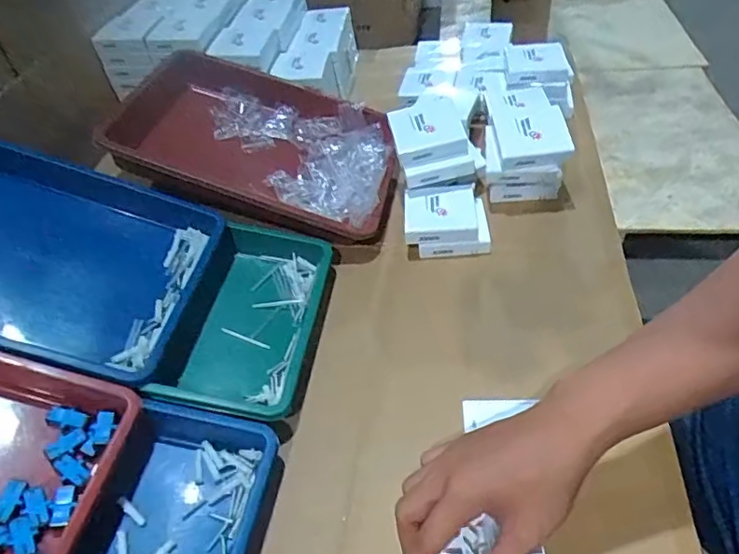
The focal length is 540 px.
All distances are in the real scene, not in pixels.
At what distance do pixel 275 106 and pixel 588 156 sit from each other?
436 mm

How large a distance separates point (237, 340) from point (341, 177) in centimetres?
27.7

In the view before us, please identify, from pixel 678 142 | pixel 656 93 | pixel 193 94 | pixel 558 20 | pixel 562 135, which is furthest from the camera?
pixel 558 20

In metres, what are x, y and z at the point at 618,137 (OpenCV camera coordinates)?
(0.843, -0.473, 1.817)

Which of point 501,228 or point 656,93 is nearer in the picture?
point 501,228

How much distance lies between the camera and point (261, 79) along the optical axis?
74.0cm

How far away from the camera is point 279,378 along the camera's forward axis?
536 mm

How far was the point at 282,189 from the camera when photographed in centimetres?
68.4

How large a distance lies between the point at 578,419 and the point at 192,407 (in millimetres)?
320

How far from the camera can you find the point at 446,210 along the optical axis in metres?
0.648

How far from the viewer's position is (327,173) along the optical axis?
719mm

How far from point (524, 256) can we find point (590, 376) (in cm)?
26.9

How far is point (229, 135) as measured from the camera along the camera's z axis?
72.2cm

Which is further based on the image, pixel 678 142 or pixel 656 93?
pixel 656 93

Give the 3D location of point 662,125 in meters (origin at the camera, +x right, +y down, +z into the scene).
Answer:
(1.018, -0.528, 1.865)

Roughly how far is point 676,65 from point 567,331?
2274 millimetres

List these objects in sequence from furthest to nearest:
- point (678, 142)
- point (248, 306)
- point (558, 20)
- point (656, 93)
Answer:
point (558, 20) > point (656, 93) > point (678, 142) > point (248, 306)

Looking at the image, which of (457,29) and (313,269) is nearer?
(313,269)

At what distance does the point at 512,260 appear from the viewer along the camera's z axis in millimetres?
626

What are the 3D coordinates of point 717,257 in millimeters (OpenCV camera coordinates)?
(1010, -56, 1558)

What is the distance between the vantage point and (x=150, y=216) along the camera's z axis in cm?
62.1

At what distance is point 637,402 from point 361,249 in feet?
1.279

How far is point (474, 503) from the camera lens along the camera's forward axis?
352 millimetres
